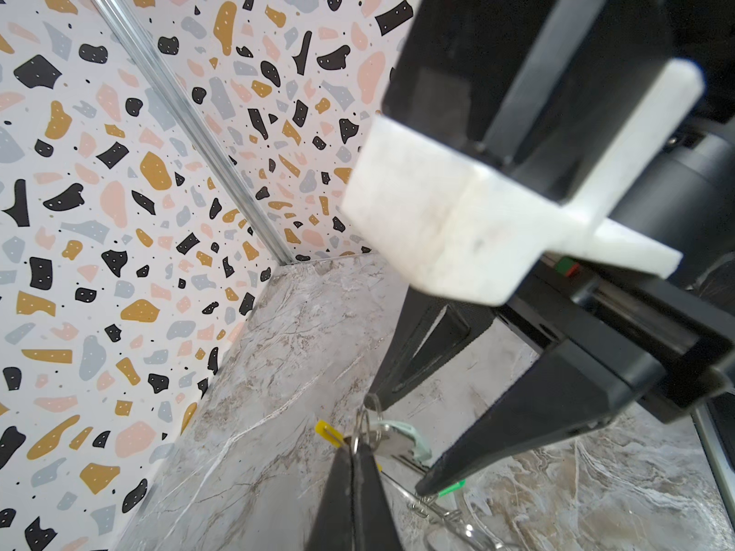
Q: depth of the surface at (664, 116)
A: Depth: 5.4 cm.
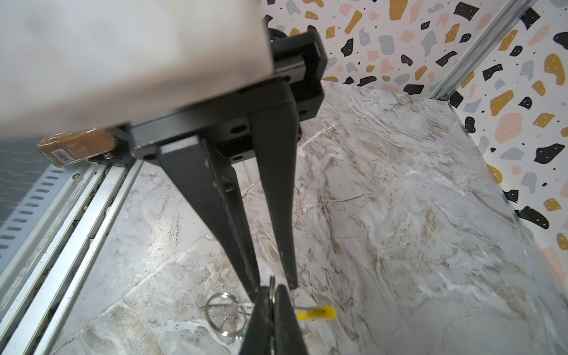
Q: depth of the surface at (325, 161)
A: Depth: 42.4 cm.
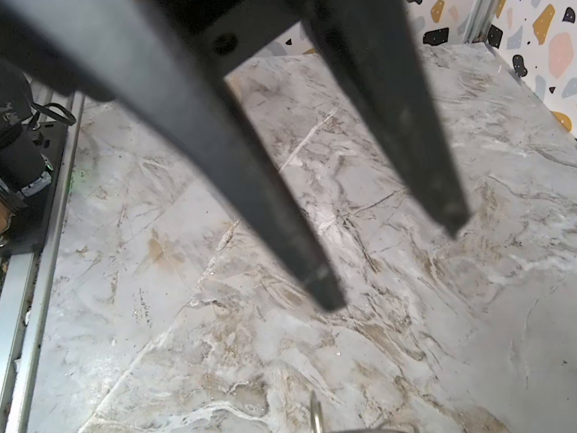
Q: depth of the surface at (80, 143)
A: Depth: 54.1 cm.
